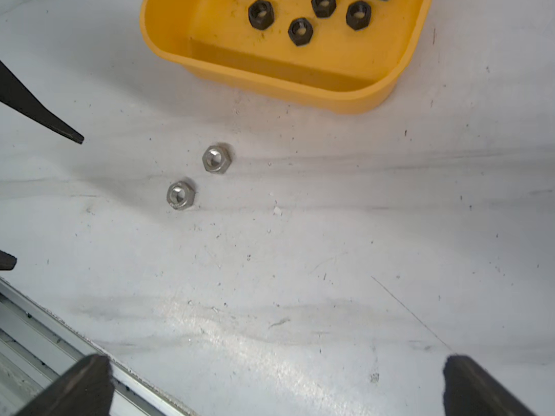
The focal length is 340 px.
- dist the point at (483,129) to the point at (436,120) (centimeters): 4
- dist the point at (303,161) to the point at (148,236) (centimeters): 17
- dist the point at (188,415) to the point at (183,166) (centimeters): 21
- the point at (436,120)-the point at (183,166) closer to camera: point at (436,120)
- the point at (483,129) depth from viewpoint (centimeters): 27
